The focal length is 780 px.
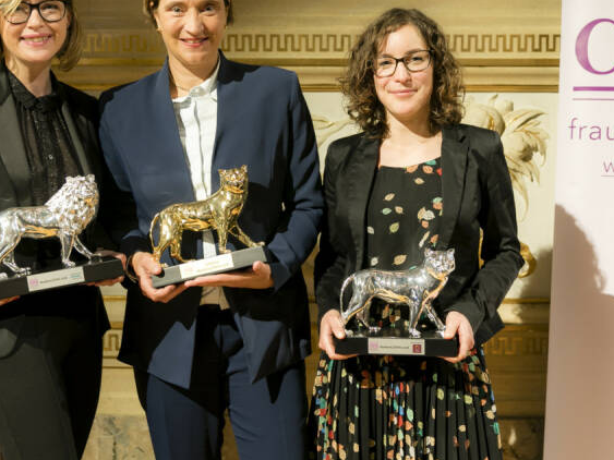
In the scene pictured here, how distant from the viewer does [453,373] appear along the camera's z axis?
2196 mm

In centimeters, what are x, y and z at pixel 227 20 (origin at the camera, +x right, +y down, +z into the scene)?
(-23, -61, 221)

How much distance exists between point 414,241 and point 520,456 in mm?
1635

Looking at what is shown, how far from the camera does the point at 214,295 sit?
2.15 meters

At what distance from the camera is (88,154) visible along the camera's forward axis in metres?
2.12

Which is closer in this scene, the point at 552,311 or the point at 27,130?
the point at 27,130

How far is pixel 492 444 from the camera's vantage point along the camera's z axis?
7.24 feet

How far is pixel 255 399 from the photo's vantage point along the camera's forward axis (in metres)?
2.19

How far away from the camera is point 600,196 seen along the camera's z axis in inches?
112

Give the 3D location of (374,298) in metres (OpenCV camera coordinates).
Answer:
(0.18, 0.18, 2.15)

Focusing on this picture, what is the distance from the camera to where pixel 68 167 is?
6.77 feet

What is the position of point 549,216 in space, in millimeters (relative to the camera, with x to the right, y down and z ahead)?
(987, -59, 3275)

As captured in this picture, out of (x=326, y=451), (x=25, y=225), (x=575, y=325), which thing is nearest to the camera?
(x=25, y=225)

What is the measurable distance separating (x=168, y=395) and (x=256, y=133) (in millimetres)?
773

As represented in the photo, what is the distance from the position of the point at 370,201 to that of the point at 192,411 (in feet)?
2.53

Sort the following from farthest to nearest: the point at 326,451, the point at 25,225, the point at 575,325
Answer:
1. the point at 575,325
2. the point at 326,451
3. the point at 25,225

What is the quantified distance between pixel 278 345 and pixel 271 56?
4.50 feet

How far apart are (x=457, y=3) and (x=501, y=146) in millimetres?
1114

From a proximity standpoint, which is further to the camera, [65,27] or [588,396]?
[588,396]

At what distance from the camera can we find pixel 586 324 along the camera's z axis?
2.92 meters

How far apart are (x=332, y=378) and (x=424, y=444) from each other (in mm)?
306

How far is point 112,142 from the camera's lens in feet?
7.12

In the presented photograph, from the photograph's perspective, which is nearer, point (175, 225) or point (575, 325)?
point (175, 225)
